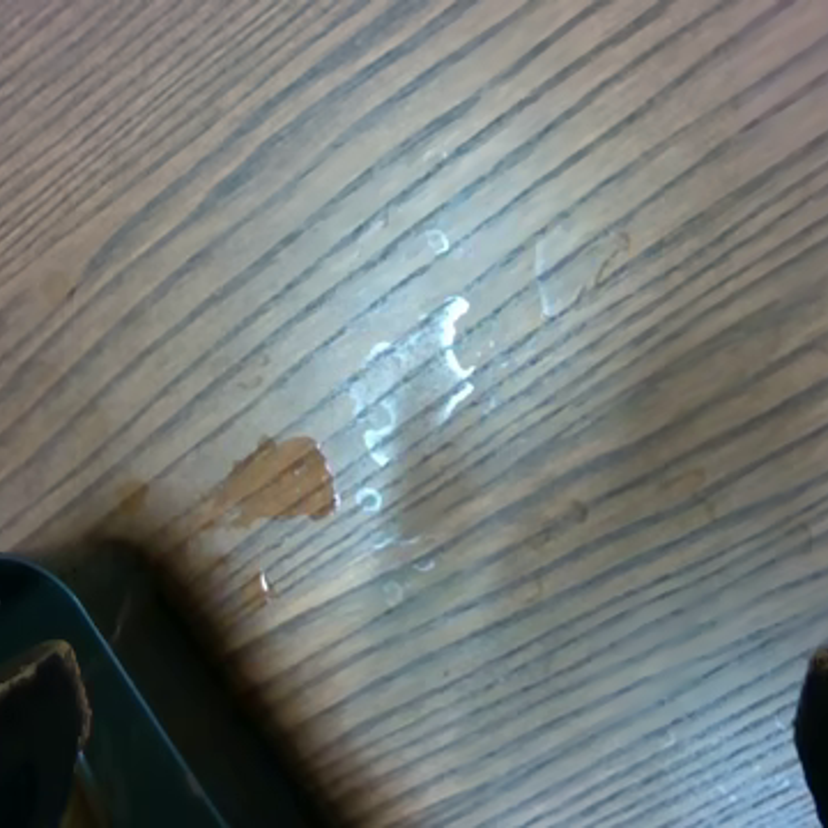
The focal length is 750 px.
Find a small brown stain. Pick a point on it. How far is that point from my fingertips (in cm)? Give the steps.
Where the fingertips would meet: at (435, 685), depth ≈ 9.5 cm
Small brown stain: at (284, 479), depth ≈ 21.1 cm
Ahead = object depth - fingertip depth = 21.1 - 9.5 = 11.6 cm
Right of the fingertips ≈ -4.3 cm
Down from the fingertips ≈ -1.6 cm
Straight-line distance = √(ahead² + right² + down²) = √(11.6² + (-4.3)² + (-1.6)²) = 12.5 cm
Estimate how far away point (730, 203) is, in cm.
18.6
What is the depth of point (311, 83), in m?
0.199
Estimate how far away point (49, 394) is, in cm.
21.9
